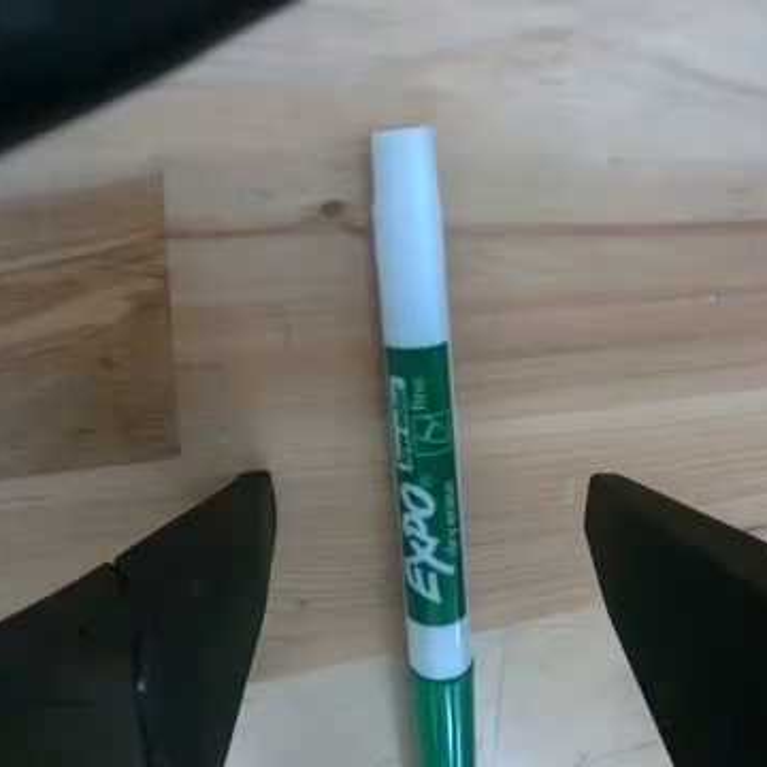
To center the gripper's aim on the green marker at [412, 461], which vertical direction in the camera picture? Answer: up
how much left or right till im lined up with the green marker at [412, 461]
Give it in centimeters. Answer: 0.5 centimetres left
